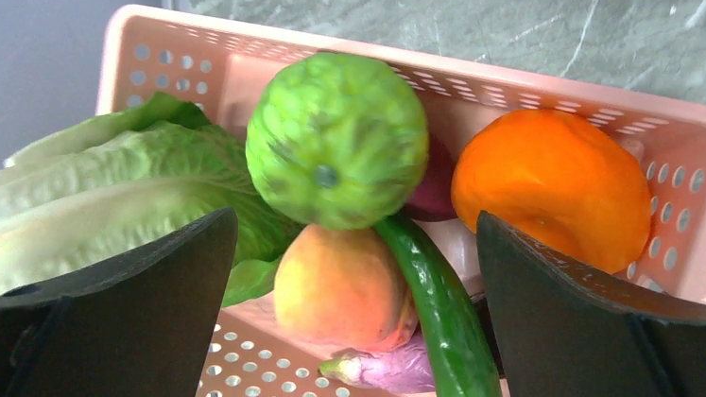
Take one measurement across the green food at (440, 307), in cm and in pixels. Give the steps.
Actual span: about 2.5 cm
Opposite edges: (419, 316), (469, 297)
Span in the image = sqrt((469 - 419)^2 + (316 - 297)^2) = 53 px
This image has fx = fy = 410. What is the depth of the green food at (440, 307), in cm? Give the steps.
Distance = focal length * actual span / span in the image = 410 * 2.5 / 53 = 19.3 cm
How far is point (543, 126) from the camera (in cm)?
16.1
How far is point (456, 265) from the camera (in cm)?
24.2
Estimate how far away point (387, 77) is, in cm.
15.5
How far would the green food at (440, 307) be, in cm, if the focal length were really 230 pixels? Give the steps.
Distance = focal length * actual span / span in the image = 230 * 2.5 / 53 = 10.8 cm
